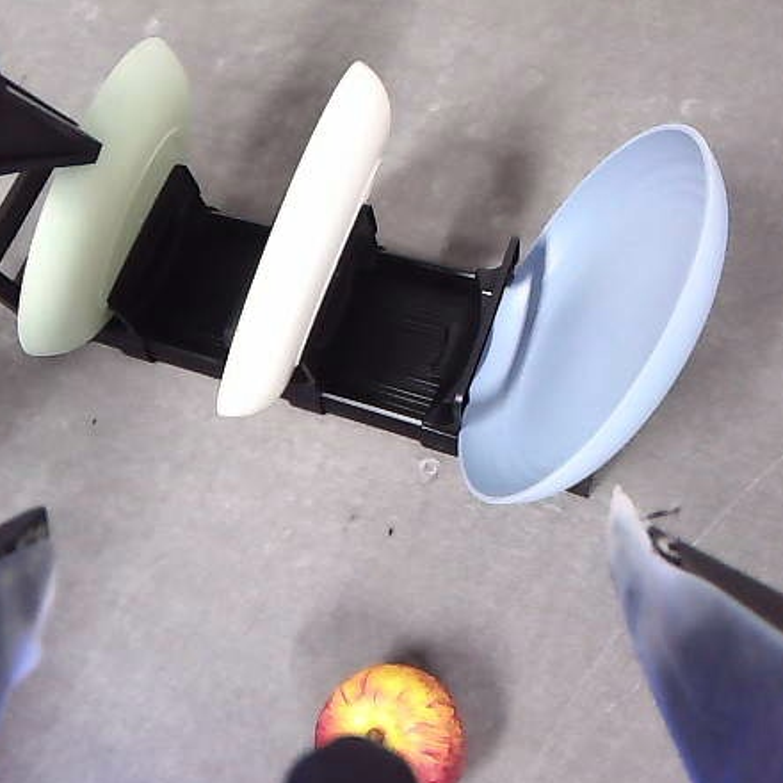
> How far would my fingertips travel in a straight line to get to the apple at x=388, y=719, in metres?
0.037 metres
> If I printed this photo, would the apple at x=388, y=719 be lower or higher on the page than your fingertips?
lower
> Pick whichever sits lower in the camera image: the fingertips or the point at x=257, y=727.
the point at x=257, y=727
